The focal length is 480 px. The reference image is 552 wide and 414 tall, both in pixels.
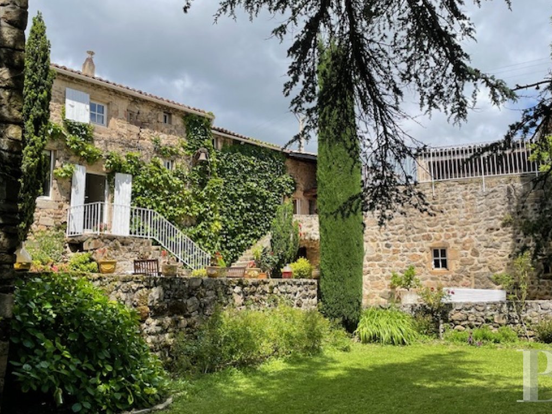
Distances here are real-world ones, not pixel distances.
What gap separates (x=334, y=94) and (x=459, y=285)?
39.0 ft

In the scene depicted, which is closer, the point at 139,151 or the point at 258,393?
the point at 258,393

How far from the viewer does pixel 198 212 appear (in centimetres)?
1757

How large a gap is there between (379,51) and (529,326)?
383 inches

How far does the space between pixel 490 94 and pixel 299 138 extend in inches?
78.7

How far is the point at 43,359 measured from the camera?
476 centimetres

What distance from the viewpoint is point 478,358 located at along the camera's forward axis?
9.69 metres

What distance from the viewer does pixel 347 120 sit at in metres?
5.49

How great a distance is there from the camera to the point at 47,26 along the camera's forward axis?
11.8m

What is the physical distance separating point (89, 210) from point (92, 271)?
233 cm

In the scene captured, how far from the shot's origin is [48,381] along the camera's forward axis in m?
4.70

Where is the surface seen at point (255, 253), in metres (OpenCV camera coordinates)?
(-0.75, 1.74, 18.13)

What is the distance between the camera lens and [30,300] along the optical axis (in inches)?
200

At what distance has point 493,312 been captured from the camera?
12.5 m

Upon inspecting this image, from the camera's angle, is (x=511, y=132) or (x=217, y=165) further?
(x=217, y=165)

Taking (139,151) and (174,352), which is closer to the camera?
(174,352)

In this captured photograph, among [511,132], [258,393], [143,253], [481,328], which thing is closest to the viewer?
[511,132]

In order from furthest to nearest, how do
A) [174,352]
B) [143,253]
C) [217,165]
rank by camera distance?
[217,165], [143,253], [174,352]

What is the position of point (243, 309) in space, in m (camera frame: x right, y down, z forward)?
(-0.67, 2.13, 10.10)

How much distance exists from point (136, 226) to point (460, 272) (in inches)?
414

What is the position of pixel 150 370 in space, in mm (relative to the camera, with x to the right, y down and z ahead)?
(-1535, 1990, 5913)

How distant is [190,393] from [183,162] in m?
12.2

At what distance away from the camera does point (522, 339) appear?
11.9 meters
